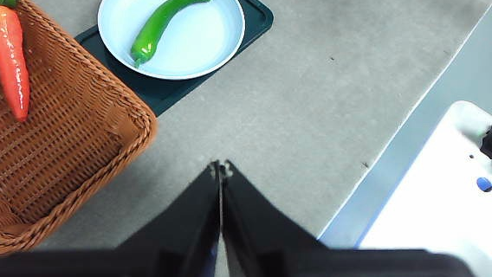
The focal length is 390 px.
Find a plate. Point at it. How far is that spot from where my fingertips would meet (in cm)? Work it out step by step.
Where the fingertips would meet: at (220, 173), depth: about 13.3 cm
Plate: at (202, 37), depth: about 55.7 cm
Ahead = object depth - fingertip depth = 55.7 - 13.3 = 42.4 cm
Right of the fingertips: about -2.7 cm
Down from the fingertips: about -10.7 cm
Straight-line distance = sqrt(ahead^2 + right^2 + down^2) = sqrt(42.4^2 + (-2.7)^2 + (-10.7)^2) = 43.8 cm
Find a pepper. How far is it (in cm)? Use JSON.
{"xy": [144, 46], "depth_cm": 50.5}
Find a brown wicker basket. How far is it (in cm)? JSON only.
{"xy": [16, 179], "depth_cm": 42.3}
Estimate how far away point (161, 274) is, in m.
0.056
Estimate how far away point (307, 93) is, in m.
0.529
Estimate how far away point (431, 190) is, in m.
0.475
